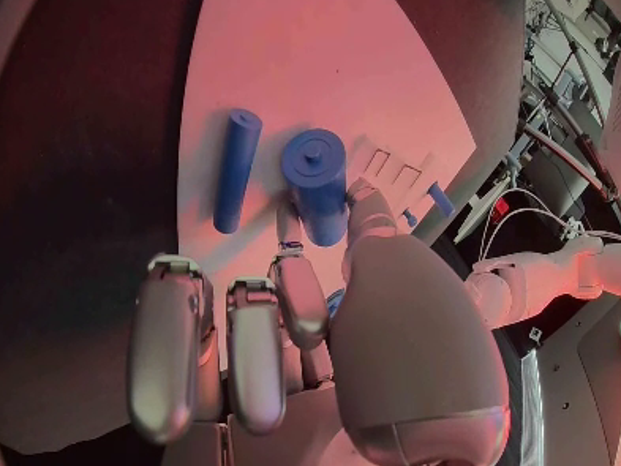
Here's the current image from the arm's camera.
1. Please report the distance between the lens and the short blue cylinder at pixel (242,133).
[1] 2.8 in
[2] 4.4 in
1
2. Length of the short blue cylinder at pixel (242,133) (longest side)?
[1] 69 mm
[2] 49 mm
2
